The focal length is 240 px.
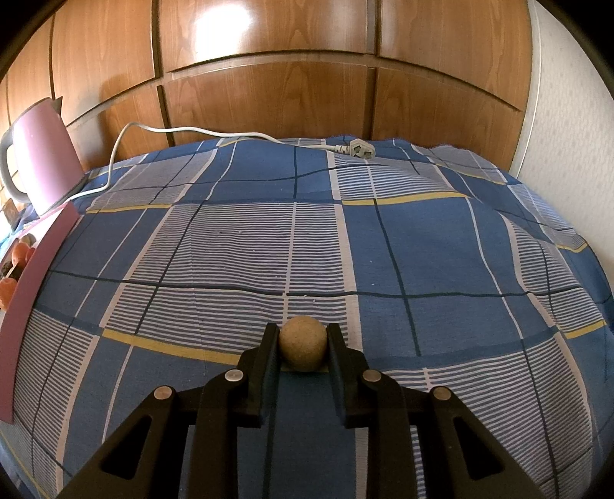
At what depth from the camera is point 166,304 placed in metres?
0.14

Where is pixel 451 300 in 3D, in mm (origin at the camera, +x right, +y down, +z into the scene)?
(103, 23, 138)

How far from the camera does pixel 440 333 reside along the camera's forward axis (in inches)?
4.78

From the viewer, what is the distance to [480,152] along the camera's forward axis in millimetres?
355

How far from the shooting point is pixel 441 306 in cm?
13.5

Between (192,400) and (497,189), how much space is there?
0.45 meters

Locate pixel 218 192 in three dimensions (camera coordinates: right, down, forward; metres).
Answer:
(-0.090, -0.081, 0.234)

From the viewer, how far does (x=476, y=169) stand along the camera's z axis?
0.31 meters

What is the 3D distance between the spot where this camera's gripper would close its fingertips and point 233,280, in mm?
59

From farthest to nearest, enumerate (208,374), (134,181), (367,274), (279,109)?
1. (279,109)
2. (134,181)
3. (367,274)
4. (208,374)

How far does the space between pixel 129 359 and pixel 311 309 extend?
0.381 ft

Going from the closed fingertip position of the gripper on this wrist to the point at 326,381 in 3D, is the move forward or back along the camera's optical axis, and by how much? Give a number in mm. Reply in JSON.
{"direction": "back", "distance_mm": 24}

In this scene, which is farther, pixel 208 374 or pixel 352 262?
pixel 352 262

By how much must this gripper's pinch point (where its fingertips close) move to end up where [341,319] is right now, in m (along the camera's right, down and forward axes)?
(0.021, -0.007, 0.001)

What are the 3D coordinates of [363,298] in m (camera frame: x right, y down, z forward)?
(0.038, 0.018, 0.141)

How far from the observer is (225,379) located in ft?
0.24

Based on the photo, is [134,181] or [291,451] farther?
[134,181]

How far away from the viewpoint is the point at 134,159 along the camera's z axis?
34.4 centimetres

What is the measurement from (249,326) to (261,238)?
0.08 metres

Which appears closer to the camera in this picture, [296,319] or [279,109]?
[296,319]

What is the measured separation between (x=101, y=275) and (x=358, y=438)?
0.22 meters

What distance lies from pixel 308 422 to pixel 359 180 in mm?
213

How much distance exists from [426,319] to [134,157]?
0.59 m

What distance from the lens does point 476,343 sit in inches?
4.49

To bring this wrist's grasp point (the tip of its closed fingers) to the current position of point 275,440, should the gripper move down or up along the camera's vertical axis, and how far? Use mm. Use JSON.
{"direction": "down", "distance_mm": 40}

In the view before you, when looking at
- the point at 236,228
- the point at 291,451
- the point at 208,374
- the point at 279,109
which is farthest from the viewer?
the point at 279,109

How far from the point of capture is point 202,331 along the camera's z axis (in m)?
0.12
